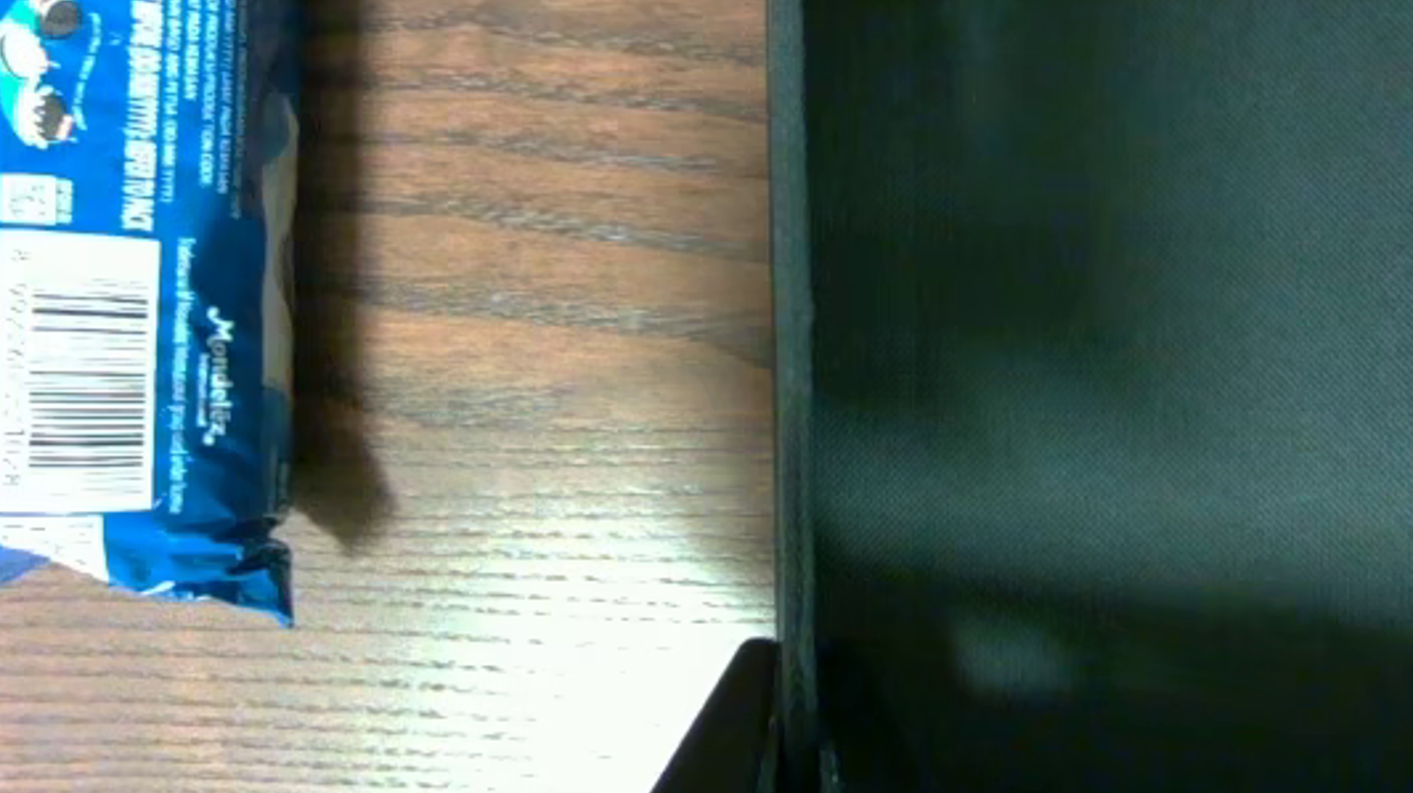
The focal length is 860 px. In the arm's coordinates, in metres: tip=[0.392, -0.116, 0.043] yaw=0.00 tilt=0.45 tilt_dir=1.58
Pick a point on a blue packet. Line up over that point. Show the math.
Blue packet: at (117, 3)
Going straight down, the gripper lands at: (789, 572)
Offset right in the image: about -0.090 m
Offset up in the image: about 0.083 m
Image right, in the arm's axes = (cos(yaw), sin(yaw)) = (cos(0.00), sin(0.00)) = (1.000, 0.000)
Image up, in the arm's axes = (-sin(yaw), cos(yaw)) = (0.000, 1.000)
Move = offset right * image right + offset up * image up = -0.090 * (1.000, 0.000) + 0.083 * (0.000, 1.000) = (-0.090, 0.083) m
Goal = tip + move = (0.392, -0.116) + (-0.090, 0.083) = (0.302, -0.033) m
Length of the move = sqrt((-0.090)^2 + 0.083^2) = 0.122 m
Already lined up (within 0.02 m)? 0.122 >= 0.02, so no
